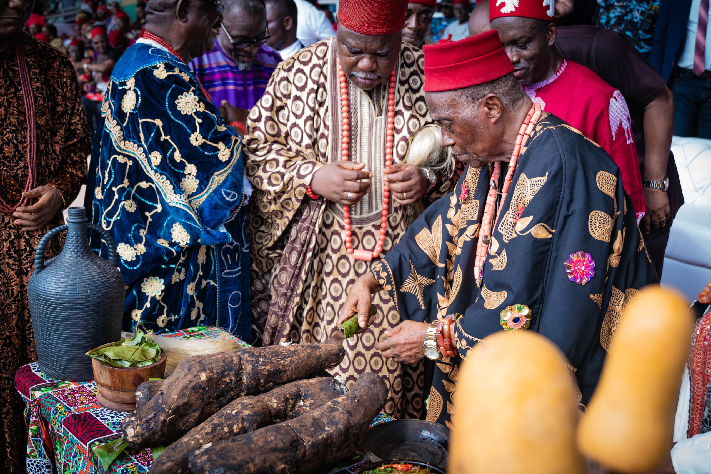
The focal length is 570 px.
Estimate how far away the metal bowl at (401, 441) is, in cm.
161.6
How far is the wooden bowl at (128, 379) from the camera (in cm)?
173.4
